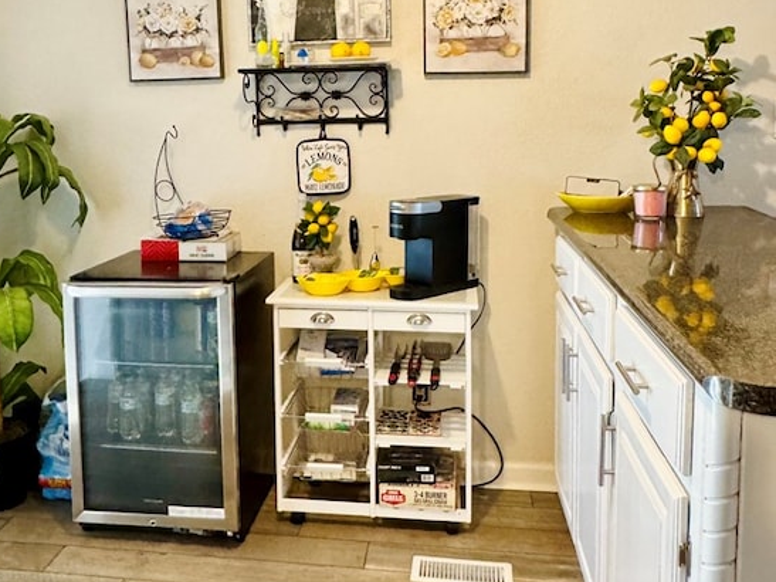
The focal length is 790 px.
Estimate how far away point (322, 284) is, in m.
2.666
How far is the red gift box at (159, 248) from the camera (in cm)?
288.7
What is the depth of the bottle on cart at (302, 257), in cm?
281.1
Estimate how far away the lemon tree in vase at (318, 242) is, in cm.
281.8
